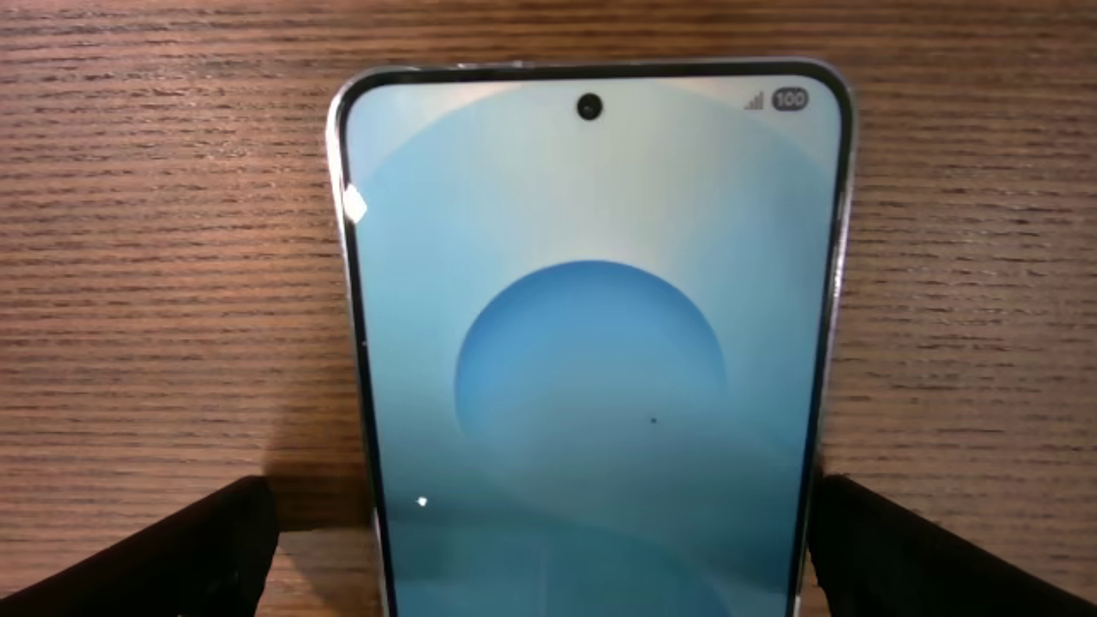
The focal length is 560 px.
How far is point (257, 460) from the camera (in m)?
0.097
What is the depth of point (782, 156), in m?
0.075
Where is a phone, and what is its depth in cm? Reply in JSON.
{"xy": [592, 208], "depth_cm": 7.7}
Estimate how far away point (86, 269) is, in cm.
8.9
